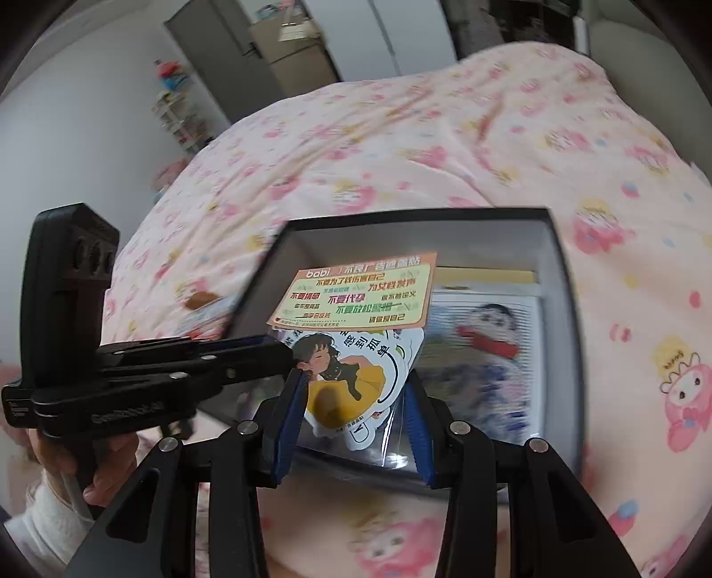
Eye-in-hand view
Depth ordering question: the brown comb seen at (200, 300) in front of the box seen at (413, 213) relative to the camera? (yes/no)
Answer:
no
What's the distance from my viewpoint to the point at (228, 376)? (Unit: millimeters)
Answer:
about 123 millimeters
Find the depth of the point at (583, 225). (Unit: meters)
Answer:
about 0.233 meters
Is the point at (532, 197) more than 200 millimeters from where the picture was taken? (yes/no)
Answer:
yes
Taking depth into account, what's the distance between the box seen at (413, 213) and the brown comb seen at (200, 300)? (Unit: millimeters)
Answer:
about 396 millimeters
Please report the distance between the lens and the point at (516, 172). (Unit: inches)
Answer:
about 13.1 inches
